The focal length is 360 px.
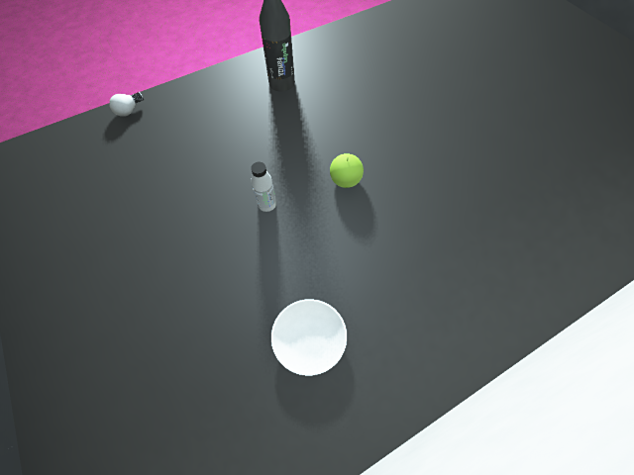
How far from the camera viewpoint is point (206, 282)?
0.757 meters

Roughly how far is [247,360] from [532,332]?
55.0cm

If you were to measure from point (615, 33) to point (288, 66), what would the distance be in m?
1.042

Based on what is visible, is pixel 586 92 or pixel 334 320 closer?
pixel 334 320

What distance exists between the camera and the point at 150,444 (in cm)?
61.7

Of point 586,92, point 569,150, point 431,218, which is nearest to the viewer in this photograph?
point 431,218

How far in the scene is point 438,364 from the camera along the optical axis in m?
0.672

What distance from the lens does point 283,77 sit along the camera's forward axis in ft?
3.256

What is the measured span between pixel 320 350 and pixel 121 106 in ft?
2.654

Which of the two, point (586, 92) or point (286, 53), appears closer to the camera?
point (286, 53)

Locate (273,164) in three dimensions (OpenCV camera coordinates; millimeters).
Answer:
(-108, -182, 904)

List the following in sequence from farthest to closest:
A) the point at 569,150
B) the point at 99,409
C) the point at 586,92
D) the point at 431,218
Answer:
the point at 586,92
the point at 569,150
the point at 431,218
the point at 99,409

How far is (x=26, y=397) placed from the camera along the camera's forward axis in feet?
2.152

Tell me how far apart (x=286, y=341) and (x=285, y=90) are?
2.318 ft

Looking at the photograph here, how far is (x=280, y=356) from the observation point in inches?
25.97

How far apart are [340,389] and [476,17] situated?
1.229 metres

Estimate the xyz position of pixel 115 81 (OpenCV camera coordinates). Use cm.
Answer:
(-121.3, -93.9, 217.7)

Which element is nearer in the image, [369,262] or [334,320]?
[334,320]

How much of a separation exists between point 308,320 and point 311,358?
0.073 metres

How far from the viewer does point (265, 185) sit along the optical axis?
758 millimetres

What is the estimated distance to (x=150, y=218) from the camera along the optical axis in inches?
32.86

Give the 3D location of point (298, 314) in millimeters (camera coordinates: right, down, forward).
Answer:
(-36, 151, 710)

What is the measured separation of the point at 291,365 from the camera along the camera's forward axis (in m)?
0.655
